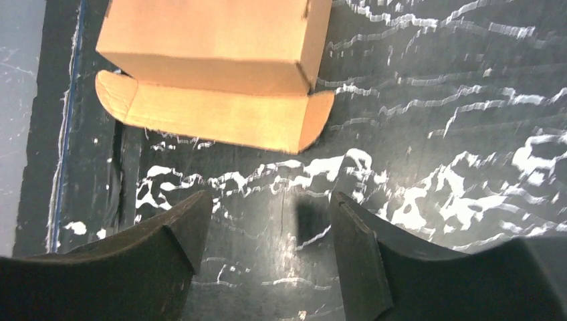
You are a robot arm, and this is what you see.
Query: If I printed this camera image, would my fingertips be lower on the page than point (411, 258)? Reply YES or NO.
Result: NO.
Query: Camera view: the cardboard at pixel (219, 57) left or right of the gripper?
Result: I'm going with left.
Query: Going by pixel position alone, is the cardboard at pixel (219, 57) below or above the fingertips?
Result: In the image, the cardboard at pixel (219, 57) is above the fingertips.
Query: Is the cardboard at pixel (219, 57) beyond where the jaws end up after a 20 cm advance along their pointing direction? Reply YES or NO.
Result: NO
